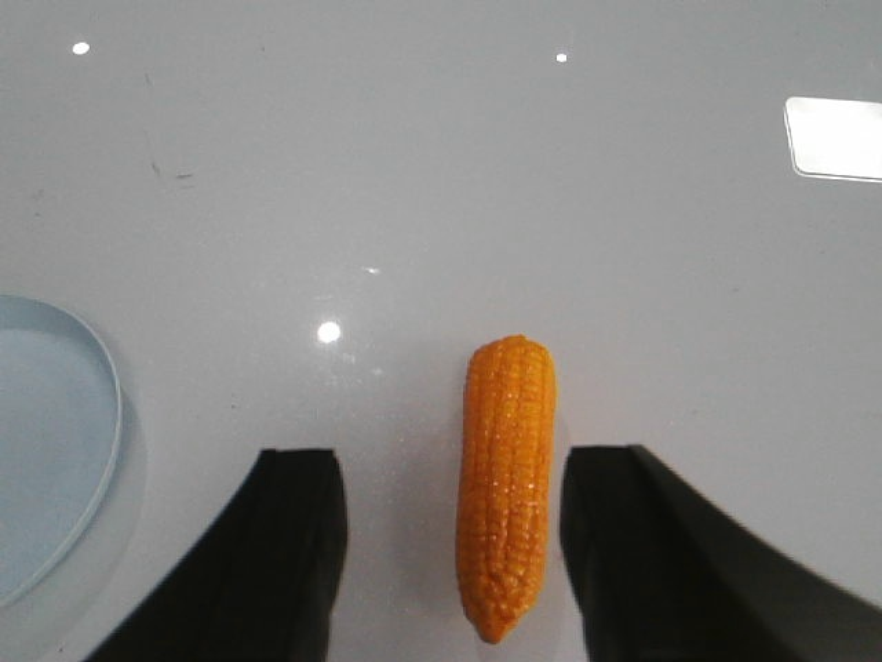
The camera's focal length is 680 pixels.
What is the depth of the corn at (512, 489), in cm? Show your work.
Real size ≈ 3.8 cm
Edges: (459, 486), (547, 491)
Size in the image = √((547 - 459)² + (491 - 486)²) = 88 px
Depth = focal length · real size / size in the image = 680 · 3.8 / 88 = 29.4 cm
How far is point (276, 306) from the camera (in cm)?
39.1
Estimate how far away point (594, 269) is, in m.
0.398
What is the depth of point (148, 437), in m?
0.350
